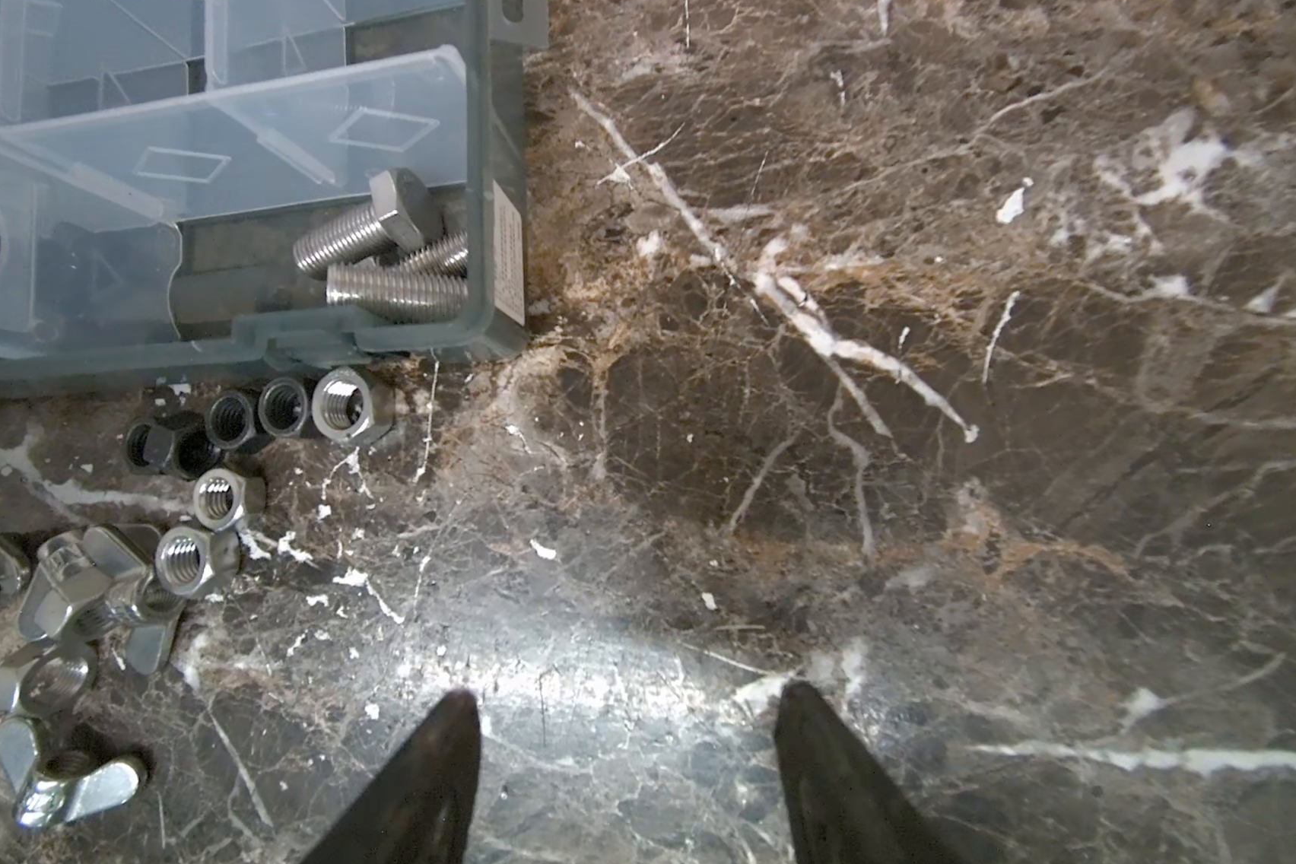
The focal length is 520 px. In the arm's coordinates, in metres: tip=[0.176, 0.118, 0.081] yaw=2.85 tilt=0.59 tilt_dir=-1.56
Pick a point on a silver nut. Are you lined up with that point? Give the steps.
Silver nut: at (228, 501)
Where the gripper would land: (669, 608)
Offset right in the image ≈ -0.168 m
Offset up in the image ≈ 0.031 m
Image right, in the arm's axes = (cos(yaw), sin(yaw)) = (cos(2.85), sin(2.85)) = (-0.958, 0.287)
Image up, in the arm's axes = (-sin(yaw), cos(yaw)) = (-0.287, -0.958)
Move = offset right · image right + offset up · image up = -0.168 · (-0.958, 0.287) + 0.031 · (-0.287, -0.958) = (0.152, -0.078) m
Goal = tip + move = (0.176, 0.118) + (0.152, -0.078) = (0.328, 0.040) m
Distance to move = √(0.152² + (-0.078)²) = 0.171 m
Lined up (within 0.02 m)? 0.171 ≥ 0.02, so no
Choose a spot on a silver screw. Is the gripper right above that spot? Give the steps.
Silver screw: at (400, 220)
Where the gripper would land: (669, 608)
Offset right in the image ≈ -0.082 m
Offset up in the image ≈ 0.116 m
Image right, in the arm's axes = (cos(yaw), sin(yaw)) = (cos(2.85), sin(2.85)) = (-0.958, 0.287)
Image up, in the arm's axes = (-sin(yaw), cos(yaw)) = (-0.287, -0.958)
Move = offset right · image right + offset up · image up = -0.082 · (-0.958, 0.287) + 0.116 · (-0.287, -0.958) = (0.045, -0.135) m
Goal = tip + move = (0.176, 0.118) + (0.045, -0.135) = (0.221, -0.017) m
Distance to move = √(0.045² + (-0.135)²) = 0.142 m
Lined up (within 0.02 m)? 0.142 ≥ 0.02, so no
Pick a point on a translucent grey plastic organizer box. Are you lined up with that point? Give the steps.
Translucent grey plastic organizer box: at (126, 58)
Where the gripper would land: (669, 608)
Offset right in the image ≈ -0.212 m
Offset up in the image ≈ 0.194 m
Image right, in the arm's axes = (cos(yaw), sin(yaw)) = (cos(2.85), sin(2.85)) = (-0.958, 0.287)
Image up, in the arm's axes = (-sin(yaw), cos(yaw)) = (-0.287, -0.958)
Move = offset right · image right + offset up · image up = -0.212 · (-0.958, 0.287) + 0.194 · (-0.287, -0.958) = (0.147, -0.247) m
Goal = tip + move = (0.176, 0.118) + (0.147, -0.247) = (0.323, -0.129) m
Distance to move = √(0.147² + (-0.247)²) = 0.287 m
Lined up (within 0.02 m)? 0.287 ≥ 0.02, so no
